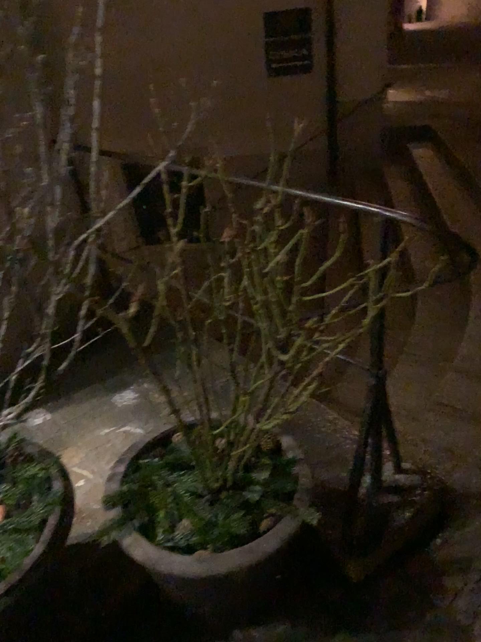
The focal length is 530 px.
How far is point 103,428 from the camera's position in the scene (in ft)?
6.55

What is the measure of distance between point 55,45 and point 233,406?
2.62 feet

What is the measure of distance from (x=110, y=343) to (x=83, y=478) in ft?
3.41

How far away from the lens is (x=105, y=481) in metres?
1.72

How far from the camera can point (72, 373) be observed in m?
2.29

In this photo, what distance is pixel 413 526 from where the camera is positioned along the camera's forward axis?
1.57 metres

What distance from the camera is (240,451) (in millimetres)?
1236

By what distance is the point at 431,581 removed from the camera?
145 centimetres

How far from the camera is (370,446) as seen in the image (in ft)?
5.31

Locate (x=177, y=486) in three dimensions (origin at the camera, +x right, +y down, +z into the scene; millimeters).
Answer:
(-146, 408, 1263)

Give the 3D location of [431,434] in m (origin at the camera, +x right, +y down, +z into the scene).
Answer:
(0.79, 0.50, 2.21)

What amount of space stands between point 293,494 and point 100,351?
4.70 ft

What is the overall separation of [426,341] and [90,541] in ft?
7.79

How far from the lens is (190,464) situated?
132 cm

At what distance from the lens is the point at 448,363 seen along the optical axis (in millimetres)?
2643

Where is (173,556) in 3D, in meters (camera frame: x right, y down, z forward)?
(-0.14, 0.51, 1.13)
